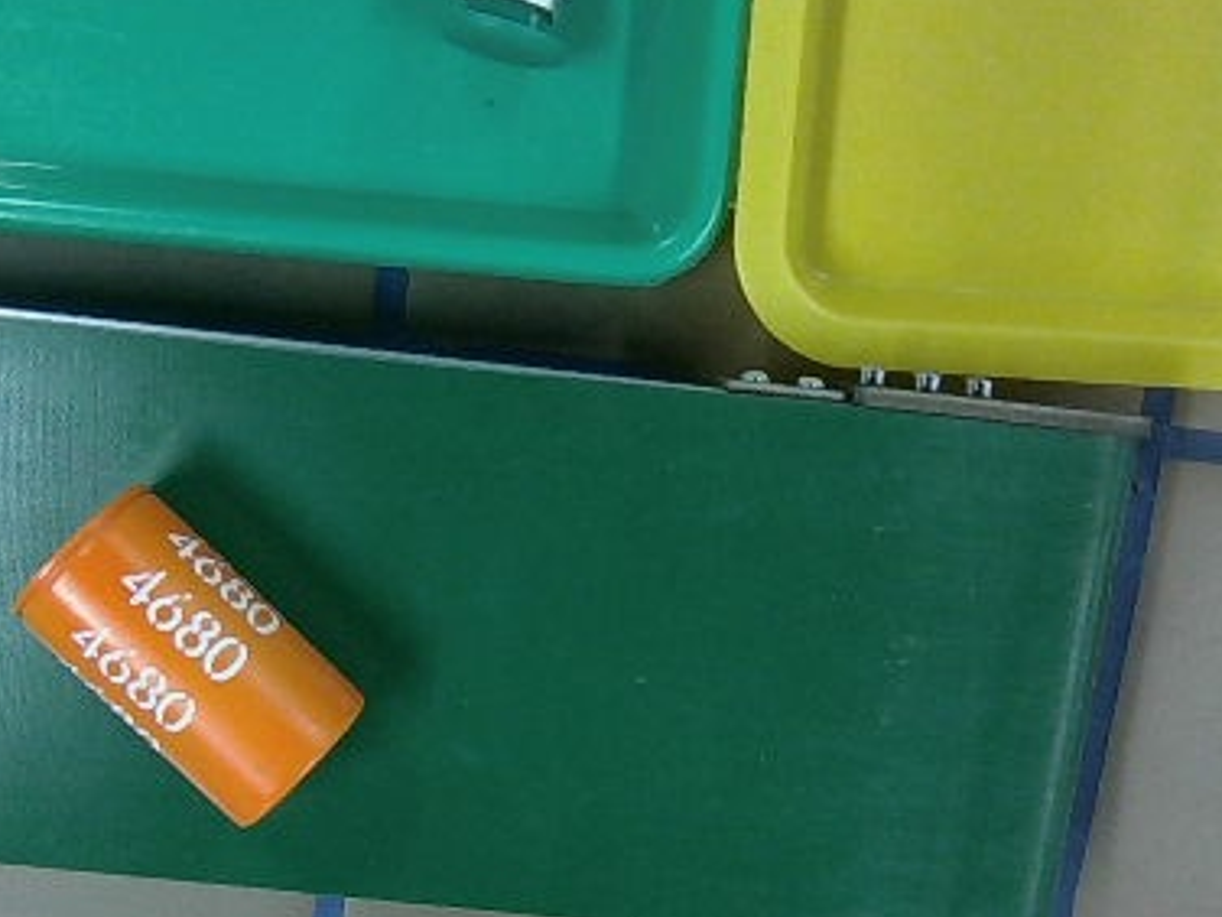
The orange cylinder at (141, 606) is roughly 4.6 centimeters across.
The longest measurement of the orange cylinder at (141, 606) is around 8.4 centimeters.
